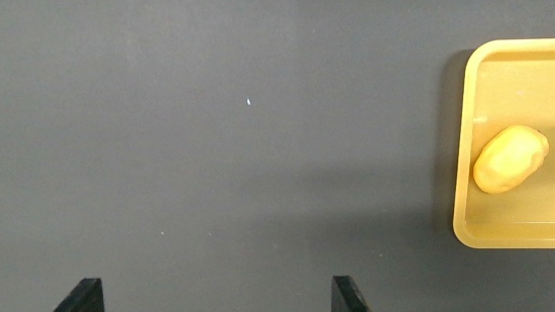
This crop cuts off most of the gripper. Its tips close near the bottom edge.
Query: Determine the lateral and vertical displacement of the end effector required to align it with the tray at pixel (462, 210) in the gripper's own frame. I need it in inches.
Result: right: 11.6 and down: 1.6
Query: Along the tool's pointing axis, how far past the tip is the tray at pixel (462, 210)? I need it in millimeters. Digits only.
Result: 337
